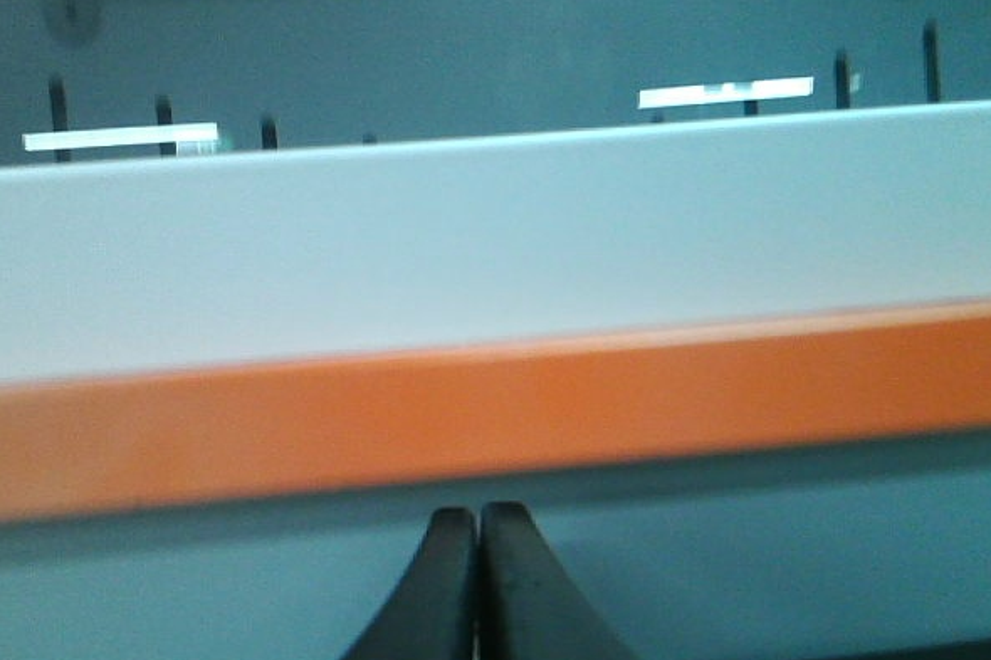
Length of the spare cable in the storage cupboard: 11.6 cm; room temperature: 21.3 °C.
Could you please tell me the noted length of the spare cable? The spare cable's noted length is 11.6 cm.
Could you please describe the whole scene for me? A wide pale band and an orange band below it run across the view at a slight tilt, against blue-green surfaces. Above them are a row of short dark vertical marks and two bright white strips. Two dark gripper fingers point up from the bottom edge, and the picture is somewhat blurry.
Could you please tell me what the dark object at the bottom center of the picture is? A gripper's two fingers
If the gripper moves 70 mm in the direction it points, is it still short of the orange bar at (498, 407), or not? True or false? false
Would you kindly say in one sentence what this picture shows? It shows a blurry close view of a pale surface with an orange band along its lower side, with a dark two-fingered gripper in front.
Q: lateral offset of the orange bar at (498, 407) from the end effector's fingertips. 4 mm right
